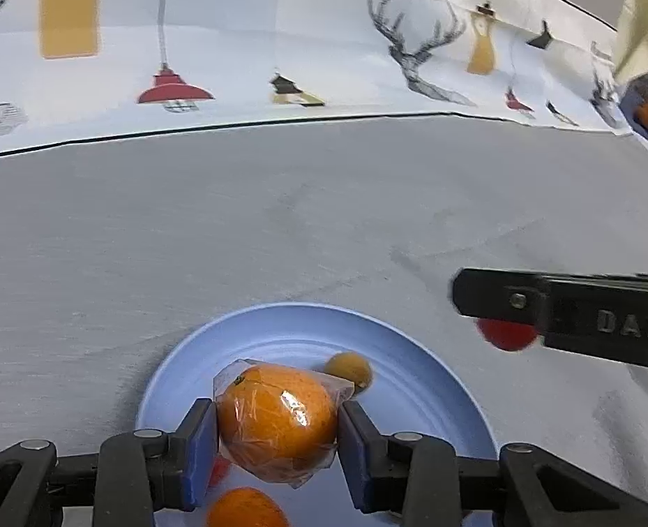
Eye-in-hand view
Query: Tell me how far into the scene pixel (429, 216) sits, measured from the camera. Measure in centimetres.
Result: 47.2cm
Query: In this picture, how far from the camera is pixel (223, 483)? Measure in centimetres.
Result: 23.3cm
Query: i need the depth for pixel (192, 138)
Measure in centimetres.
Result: 44.6cm
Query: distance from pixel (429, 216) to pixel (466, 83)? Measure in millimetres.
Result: 405mm
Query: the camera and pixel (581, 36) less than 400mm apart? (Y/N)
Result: N
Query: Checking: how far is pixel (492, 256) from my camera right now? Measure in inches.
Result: 18.1in
